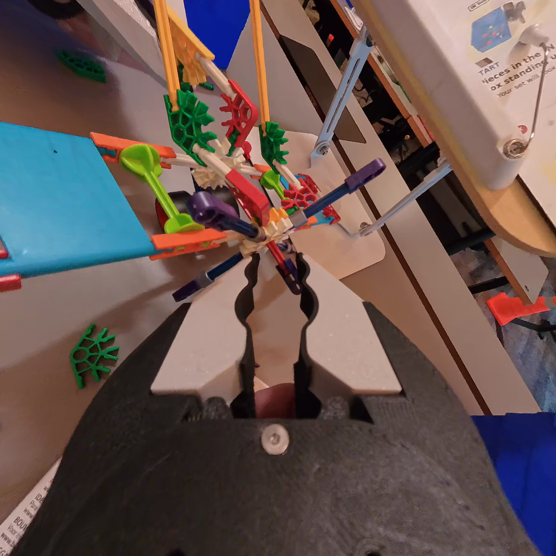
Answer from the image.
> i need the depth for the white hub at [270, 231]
5.3 inches
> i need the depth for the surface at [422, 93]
6.6 inches
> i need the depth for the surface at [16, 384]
5.0 inches
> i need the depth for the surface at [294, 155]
12.8 inches
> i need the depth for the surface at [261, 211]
4.8 inches
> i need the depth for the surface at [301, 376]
7.9 inches
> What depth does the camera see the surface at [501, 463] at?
8.3 inches
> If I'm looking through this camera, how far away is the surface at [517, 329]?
106.5 inches
